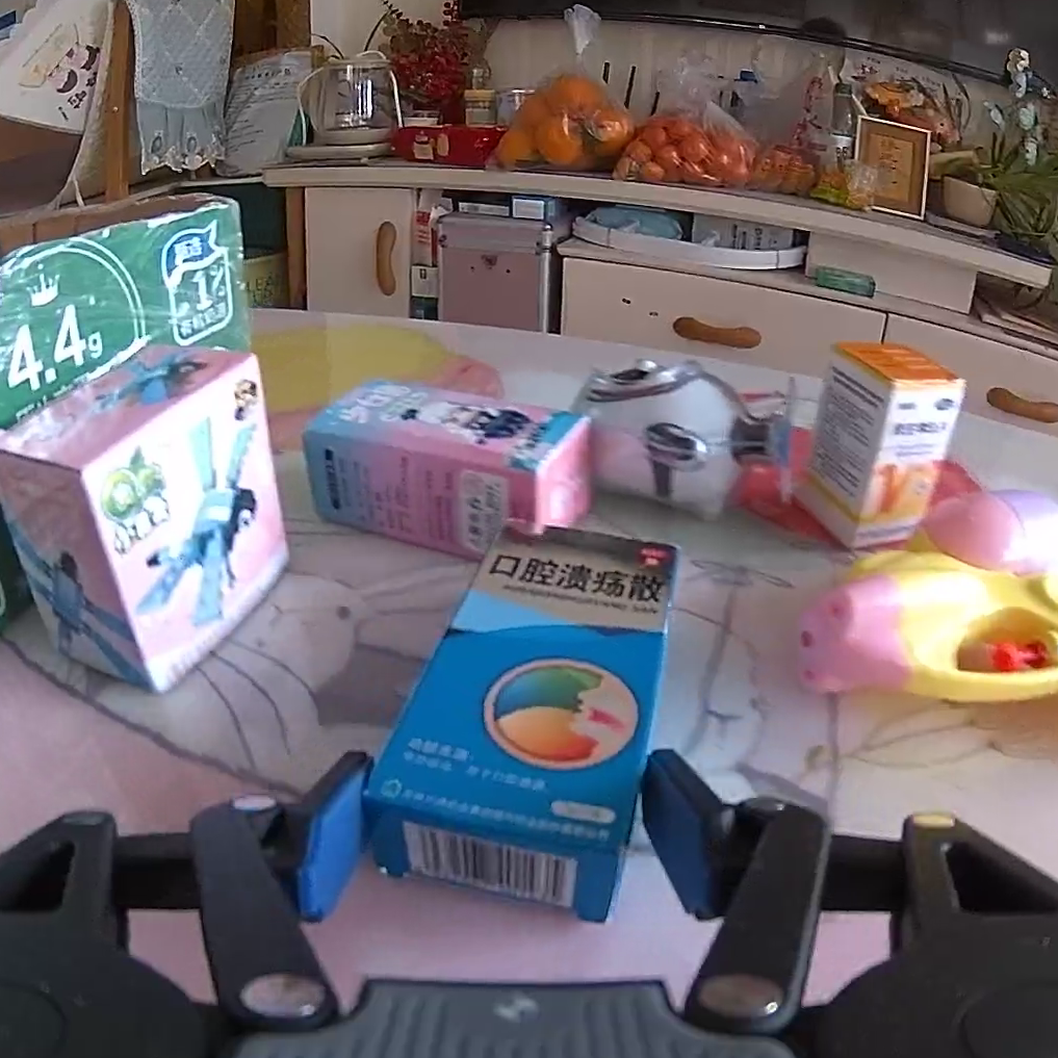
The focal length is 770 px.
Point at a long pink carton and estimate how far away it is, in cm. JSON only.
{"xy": [444, 472], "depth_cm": 22.5}
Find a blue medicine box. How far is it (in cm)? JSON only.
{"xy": [532, 721], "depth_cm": 13.0}
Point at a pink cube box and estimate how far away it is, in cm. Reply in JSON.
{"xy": [143, 512], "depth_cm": 16.8}
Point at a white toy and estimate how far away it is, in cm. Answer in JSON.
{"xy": [675, 450], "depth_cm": 23.5}
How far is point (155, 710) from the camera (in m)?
0.18
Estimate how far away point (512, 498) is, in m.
0.22
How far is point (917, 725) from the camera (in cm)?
18.4
